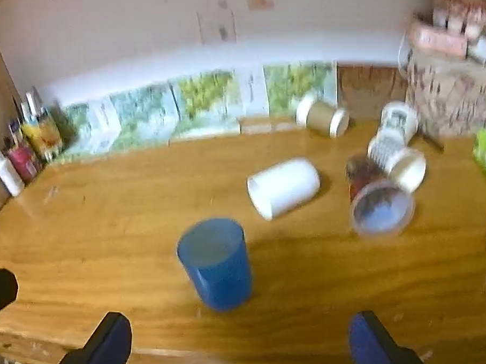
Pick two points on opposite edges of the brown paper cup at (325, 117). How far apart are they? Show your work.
Real span ~ 10.4 cm
Edges: (297, 106), (348, 127)
Span in pixels = sqrt((348 - 297)**2 + (127 - 106)**2) = 55 px
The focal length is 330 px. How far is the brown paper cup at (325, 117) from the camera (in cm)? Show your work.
Depth = focal length * real span / span in pixels = 330 * 10.4 / 55 = 62.4 cm
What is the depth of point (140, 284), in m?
0.437
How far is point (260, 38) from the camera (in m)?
0.596
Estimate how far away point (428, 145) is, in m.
0.551
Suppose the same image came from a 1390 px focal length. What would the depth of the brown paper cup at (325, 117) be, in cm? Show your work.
Depth = focal length * real span / span in pixels = 1390 * 10.4 / 55 = 262.8 cm
